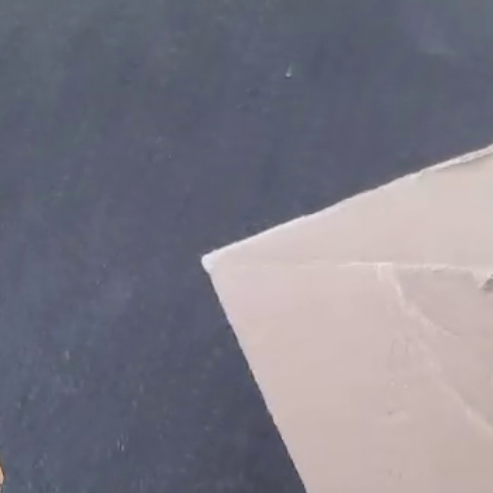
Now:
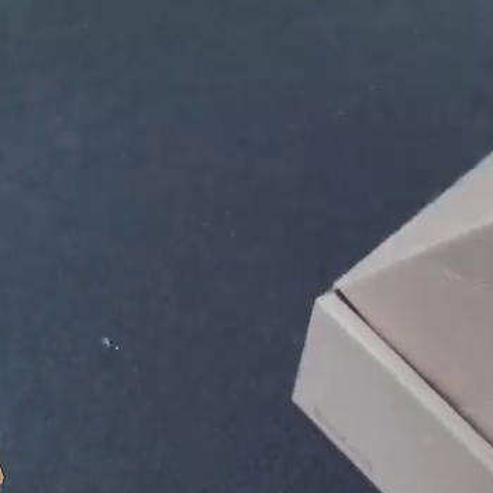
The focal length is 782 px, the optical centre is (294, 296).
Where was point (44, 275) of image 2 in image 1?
[68, 473]
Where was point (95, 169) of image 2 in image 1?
[134, 323]
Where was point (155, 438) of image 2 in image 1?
out of view
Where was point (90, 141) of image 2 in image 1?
[129, 278]
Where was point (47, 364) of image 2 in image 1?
out of view
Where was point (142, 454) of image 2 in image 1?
out of view
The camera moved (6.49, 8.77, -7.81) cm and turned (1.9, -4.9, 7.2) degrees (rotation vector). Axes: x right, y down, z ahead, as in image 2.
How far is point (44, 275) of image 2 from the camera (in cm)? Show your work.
In image 1: (68, 473)
Lens distortion: too large to triangulate
Depth ~ 33.6 cm
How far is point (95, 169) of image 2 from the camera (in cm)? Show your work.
In image 1: (134, 323)
Lens distortion: too large to triangulate
Depth ~ 36.7 cm
